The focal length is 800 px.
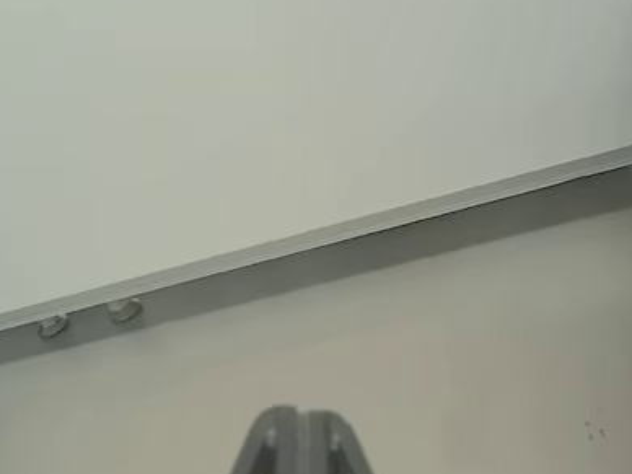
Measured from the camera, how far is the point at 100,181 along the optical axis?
784 mm

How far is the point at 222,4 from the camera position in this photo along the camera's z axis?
0.705 metres

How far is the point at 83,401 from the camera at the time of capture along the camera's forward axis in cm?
83.7

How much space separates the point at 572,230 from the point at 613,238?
4.3cm

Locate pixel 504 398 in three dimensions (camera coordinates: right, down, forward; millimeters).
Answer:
(162, 136, 681)

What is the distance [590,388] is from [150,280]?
0.448 metres

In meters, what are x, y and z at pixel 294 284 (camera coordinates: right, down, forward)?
(-0.024, 0.051, 0.893)

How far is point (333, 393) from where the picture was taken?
0.741 metres

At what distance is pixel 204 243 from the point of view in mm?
824

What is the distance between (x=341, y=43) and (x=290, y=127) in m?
0.084

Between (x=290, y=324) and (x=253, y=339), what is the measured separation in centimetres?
4.2

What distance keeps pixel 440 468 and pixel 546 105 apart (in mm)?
338

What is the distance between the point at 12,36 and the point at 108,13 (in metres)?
0.085

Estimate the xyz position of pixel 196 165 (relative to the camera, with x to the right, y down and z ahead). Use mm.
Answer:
(-112, -65, 778)

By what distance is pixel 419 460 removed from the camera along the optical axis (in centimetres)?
65.2

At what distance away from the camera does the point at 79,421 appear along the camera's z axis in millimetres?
816

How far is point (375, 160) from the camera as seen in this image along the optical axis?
2.573ft

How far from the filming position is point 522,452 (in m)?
0.633
